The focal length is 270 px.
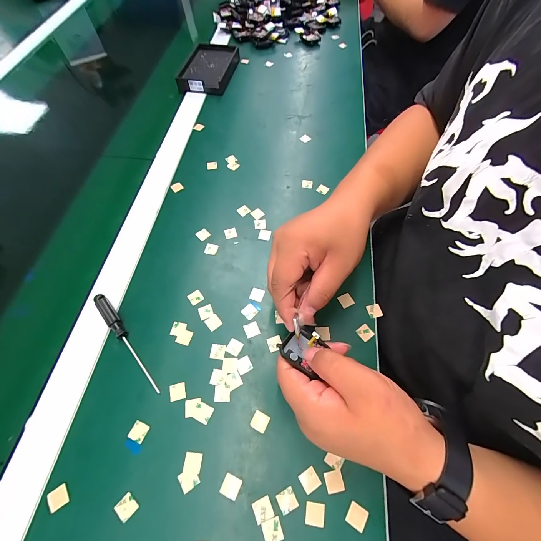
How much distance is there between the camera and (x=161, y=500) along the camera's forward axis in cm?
23.4

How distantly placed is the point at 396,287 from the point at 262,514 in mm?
250

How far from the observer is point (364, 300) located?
318 mm

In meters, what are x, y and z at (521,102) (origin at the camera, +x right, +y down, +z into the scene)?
(0.173, -0.115, 0.184)

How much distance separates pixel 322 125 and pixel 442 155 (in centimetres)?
27.8

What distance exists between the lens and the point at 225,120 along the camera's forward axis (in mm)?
474

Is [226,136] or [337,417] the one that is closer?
[337,417]

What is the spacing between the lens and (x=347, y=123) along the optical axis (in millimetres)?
465

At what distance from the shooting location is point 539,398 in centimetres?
17.5

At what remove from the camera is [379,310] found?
0.31 m

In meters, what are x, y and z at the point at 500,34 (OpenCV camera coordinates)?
(0.187, -0.192, 0.218)

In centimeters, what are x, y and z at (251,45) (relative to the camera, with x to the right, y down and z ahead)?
(-4.3, -50.1, 59.5)

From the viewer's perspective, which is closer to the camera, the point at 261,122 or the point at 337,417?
the point at 337,417

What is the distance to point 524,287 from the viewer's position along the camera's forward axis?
184mm

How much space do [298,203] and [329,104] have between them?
24.9 centimetres

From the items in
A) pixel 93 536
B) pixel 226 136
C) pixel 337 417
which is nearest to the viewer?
pixel 337 417

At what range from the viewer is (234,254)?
35.0 centimetres

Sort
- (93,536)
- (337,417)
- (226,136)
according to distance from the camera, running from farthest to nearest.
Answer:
(226,136) → (93,536) → (337,417)

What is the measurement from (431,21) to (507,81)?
0.73 m

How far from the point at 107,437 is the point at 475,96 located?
446 mm

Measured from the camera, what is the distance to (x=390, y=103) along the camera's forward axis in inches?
35.43

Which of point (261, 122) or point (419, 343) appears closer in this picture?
point (419, 343)

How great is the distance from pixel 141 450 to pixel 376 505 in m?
0.21
